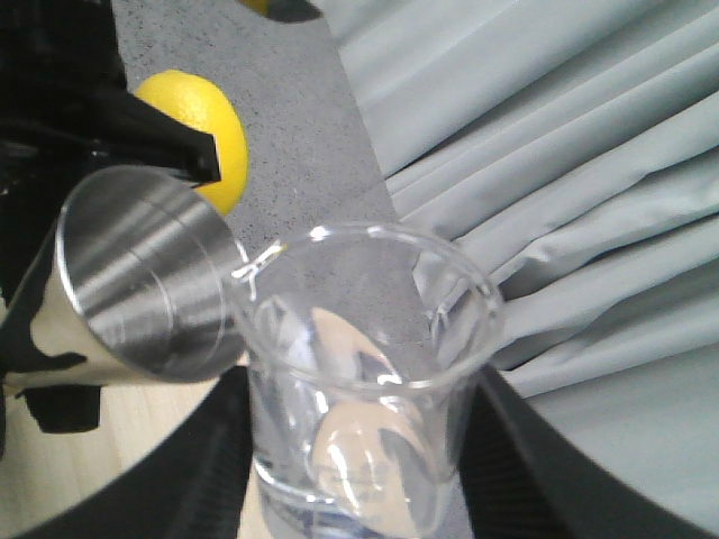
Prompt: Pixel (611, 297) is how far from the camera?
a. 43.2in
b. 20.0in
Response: b

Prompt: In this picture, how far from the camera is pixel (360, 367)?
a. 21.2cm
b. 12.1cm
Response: b

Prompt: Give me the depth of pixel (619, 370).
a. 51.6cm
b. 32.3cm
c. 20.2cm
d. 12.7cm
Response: a

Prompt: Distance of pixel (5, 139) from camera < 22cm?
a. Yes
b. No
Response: a

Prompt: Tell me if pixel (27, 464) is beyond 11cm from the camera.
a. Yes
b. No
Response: a

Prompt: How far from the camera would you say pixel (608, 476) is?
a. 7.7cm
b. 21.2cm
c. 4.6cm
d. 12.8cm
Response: a

